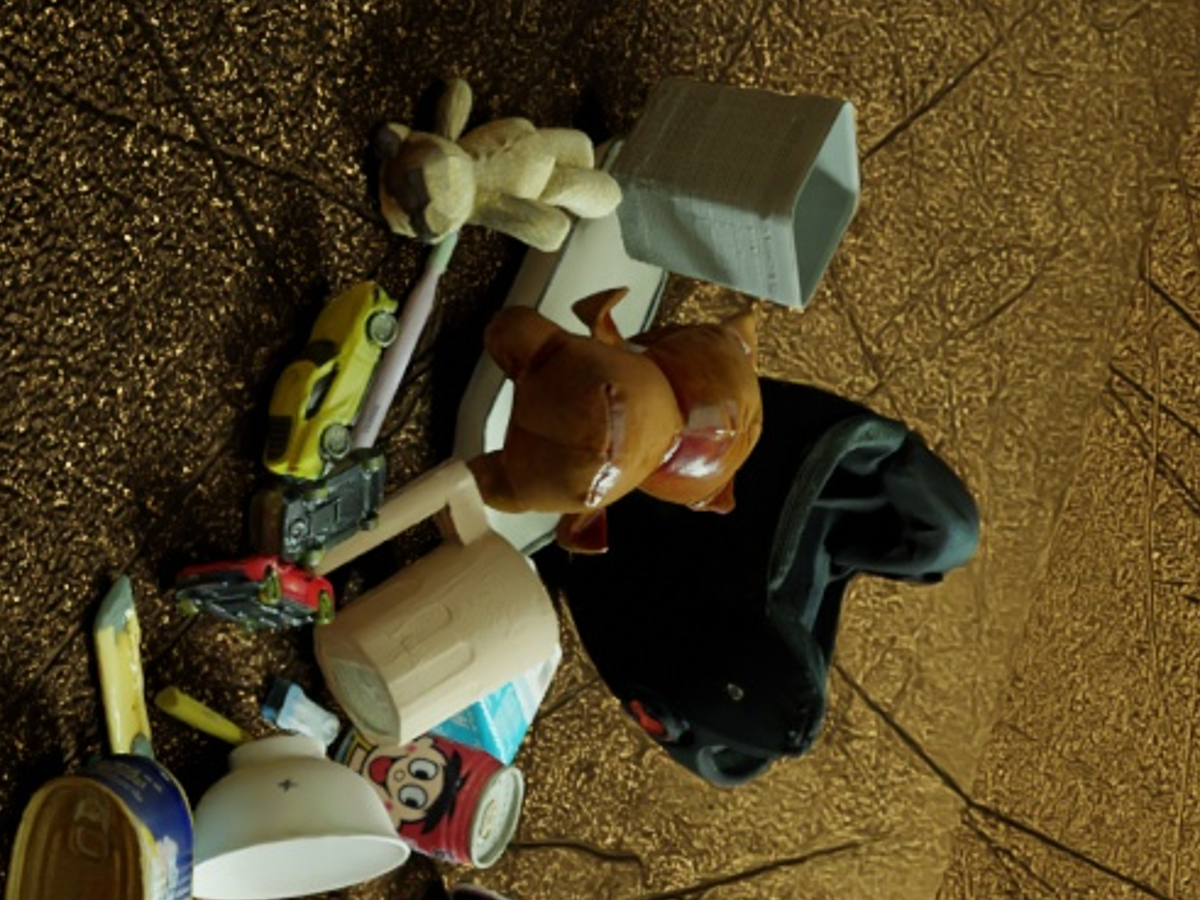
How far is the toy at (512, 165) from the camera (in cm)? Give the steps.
Endpoints: (374, 168), (618, 183)
True size ≈ 12.4 cm
Size in the image = √((618 - 374)² + (183 - 168)²) = 244 px
Focal length ≈ 2240 px
Depth = focal length × true size / size in the image = 2240 × 12.4 / 244 = 113.8 cm
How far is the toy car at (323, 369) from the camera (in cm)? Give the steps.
Endpoints: (366, 281), (286, 477)
True size ≈ 10.2 cm
Size in the image = √((366 - 286)² + (477 - 281)²) = 212 px
Depth = focal length × true size / size in the image = 2240 × 10.2 / 212 = 107.8 cm
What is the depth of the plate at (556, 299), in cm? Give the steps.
Endpoints: (621, 140), (521, 550)
True size ≈ 24.8 cm
Size in the image = √((621 - 521)² + (550 - 140)²) = 422 px
Depth = focal length × true size / size in the image = 2240 × 24.8 / 422 = 131.6 cm
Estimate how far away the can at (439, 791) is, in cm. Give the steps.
Endpoints: (333, 753), (520, 816)
True size ≈ 11.1 cm
Size in the image = √((520 - 333)² + (816 - 753)²) = 197 px
Depth = focal length × true size / size in the image = 2240 × 11.1 / 197 = 126.2 cm
